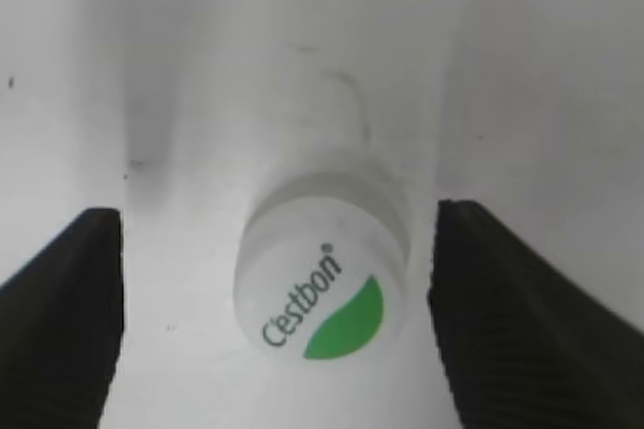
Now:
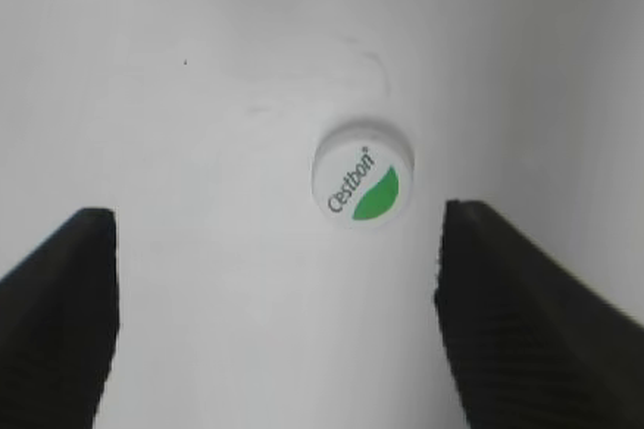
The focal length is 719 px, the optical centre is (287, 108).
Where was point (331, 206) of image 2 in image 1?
[268, 338]
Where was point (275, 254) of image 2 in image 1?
[181, 388]
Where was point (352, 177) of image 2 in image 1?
[303, 292]
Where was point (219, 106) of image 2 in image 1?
[72, 163]
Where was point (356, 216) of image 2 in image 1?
[312, 354]
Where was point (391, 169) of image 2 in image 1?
[372, 280]
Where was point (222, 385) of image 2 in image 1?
out of view
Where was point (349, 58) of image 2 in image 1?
[298, 82]
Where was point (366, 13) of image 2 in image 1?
[329, 5]
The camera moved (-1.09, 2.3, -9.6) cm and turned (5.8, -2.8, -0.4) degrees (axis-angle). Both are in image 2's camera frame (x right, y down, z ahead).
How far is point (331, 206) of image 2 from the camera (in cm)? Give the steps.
In image 1: (268, 338)
Lens distortion: small
With the camera's turn undone = (268, 338) rotated by (-5.8, 2.8, 0.4) degrees = (301, 421)
Disparity in y = 421 − 206 = 215 px
Pixels from centre = 421 − 108 = 313 px
Depth = (focal length × move down − pixels from centre × move ahead) ÷ disparity = (719 × 2.3 − 313 × (-9.6)) ÷ 215 = (1653.7 − (-3004.8)) ÷ 215 = 4658.5 ÷ 215 = 21.7 cm
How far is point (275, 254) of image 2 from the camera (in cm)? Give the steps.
In image 1: (181, 388)
Lens distortion: small
With the camera's turn undone = (181, 388) rotated by (-5.8, 2.8, 0.4) degrees = (210, 473)
Disparity in y = 473 − 254 = 219 px
Pixels from centre = 473 − 108 = 365 px
Depth = (focal length × move down − pixels from centre × move ahead) ÷ disparity = (719 × 2.3 − 365 × (-9.6)) ÷ 219 = (1653.7 − (-3504)) ÷ 219 = 5157.7 ÷ 219 = 23.6 cm
